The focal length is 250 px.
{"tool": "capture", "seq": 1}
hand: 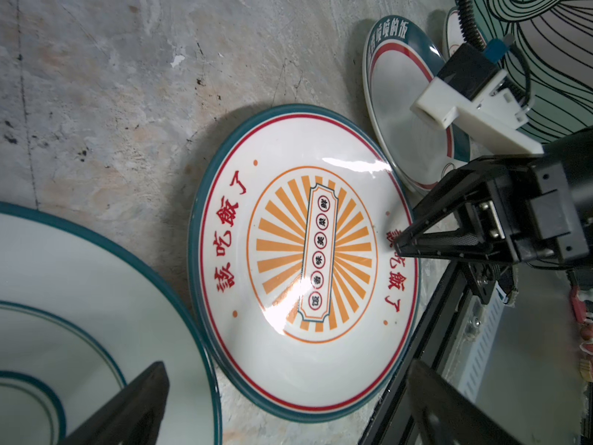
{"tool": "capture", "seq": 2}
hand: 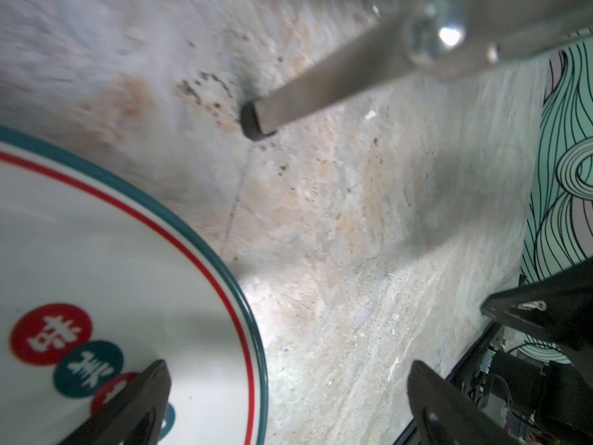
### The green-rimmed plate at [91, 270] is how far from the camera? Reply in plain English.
0.075 metres, roughly.

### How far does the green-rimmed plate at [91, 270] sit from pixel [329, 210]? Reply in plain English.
0.115 metres or so.

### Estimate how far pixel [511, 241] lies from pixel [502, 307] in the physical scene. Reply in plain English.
It's about 0.382 metres.

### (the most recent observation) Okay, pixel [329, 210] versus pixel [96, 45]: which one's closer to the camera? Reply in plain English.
Should be pixel [96, 45].

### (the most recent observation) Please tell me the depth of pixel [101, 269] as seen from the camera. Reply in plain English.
0.076 metres or so.

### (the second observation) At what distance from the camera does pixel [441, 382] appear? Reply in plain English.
The depth is 0.081 metres.

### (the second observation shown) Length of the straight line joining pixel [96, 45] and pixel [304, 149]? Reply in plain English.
Estimated: 0.089 metres.

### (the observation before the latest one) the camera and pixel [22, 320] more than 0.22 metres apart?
no

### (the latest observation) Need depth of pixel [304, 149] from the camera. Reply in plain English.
Depth: 0.135 metres.

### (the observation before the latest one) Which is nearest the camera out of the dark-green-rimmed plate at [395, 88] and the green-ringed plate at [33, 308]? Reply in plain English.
Pretty sure it's the green-ringed plate.

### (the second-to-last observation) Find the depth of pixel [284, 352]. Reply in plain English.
Somewhere near 0.162 metres.

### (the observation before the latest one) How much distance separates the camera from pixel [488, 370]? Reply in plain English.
Looks like 0.320 metres.

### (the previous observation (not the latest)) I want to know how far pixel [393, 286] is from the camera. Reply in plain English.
The camera is 0.225 metres from pixel [393, 286].

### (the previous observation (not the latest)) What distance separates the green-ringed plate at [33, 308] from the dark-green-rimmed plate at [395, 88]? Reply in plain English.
roughly 0.348 metres

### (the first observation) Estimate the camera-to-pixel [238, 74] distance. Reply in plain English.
I'd estimate 0.183 metres.

